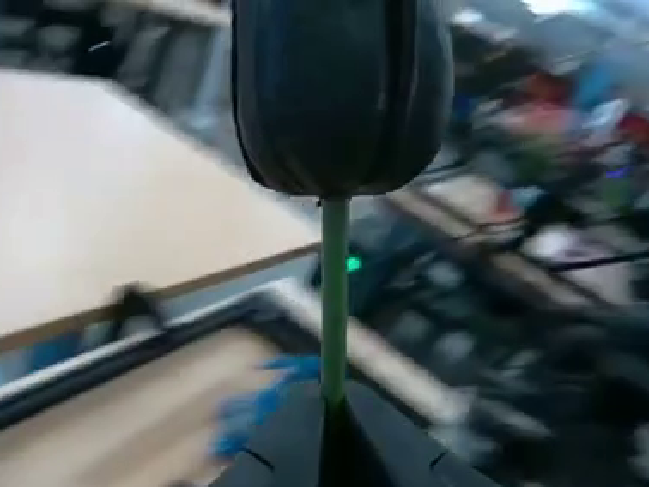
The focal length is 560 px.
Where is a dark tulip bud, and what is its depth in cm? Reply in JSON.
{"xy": [339, 60], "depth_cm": 8.3}
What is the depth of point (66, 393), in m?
0.515
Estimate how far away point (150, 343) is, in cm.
61.1
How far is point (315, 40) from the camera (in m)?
0.082
